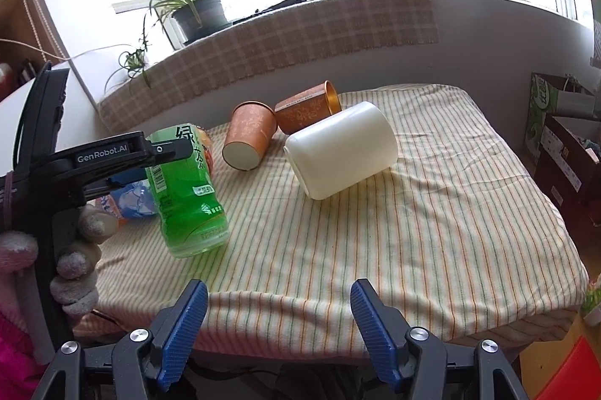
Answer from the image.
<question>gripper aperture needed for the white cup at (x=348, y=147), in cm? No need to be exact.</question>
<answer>roughly 7 centimeters</answer>
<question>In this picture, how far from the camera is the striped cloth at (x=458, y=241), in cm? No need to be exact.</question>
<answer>It's roughly 17 centimeters from the lens.</answer>
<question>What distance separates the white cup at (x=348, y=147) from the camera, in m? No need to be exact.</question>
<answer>Approximately 0.22 meters.</answer>
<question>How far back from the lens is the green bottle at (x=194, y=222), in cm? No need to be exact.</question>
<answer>Roughly 22 centimeters.</answer>
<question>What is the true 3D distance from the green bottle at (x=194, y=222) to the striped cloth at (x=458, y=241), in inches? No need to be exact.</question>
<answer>Best guess: 9 inches.</answer>
